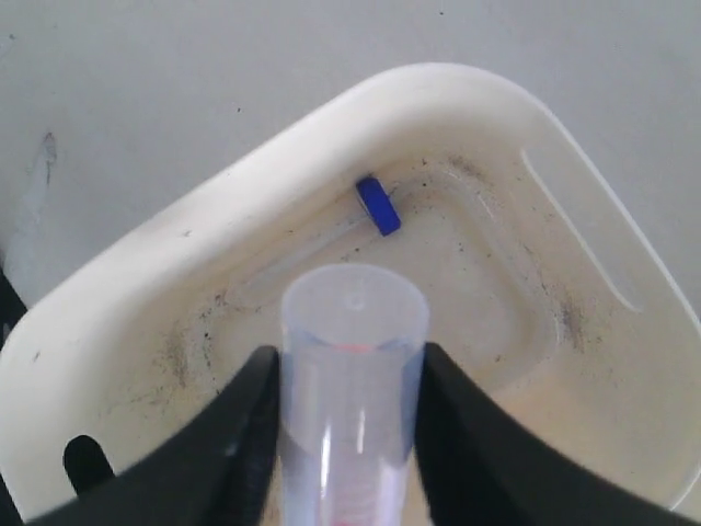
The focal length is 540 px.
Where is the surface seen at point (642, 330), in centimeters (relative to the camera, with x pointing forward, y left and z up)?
(21.1, -11.4, -3.5)

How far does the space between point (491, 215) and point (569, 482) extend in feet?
0.863

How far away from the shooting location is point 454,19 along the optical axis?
1.092 feet

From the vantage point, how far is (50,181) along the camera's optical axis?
365mm

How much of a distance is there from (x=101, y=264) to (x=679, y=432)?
0.216 metres

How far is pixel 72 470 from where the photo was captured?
0.232 metres

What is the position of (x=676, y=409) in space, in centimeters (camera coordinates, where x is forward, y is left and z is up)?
(19.0, -11.4, -5.9)

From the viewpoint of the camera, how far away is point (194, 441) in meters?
0.079

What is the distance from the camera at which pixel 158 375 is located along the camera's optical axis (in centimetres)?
32.3

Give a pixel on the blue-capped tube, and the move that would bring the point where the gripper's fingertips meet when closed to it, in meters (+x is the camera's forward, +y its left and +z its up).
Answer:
(375, 206), offset (0.193, -0.016, 0.052)

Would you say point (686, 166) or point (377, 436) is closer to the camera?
point (377, 436)

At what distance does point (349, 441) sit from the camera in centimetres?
11.2

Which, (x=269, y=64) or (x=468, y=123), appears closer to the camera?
(x=468, y=123)

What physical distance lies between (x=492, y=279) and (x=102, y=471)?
0.225 m

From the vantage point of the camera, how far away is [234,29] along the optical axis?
352mm

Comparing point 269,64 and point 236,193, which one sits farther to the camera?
point 269,64

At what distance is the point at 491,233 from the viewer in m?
0.321

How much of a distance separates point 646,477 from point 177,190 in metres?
0.293
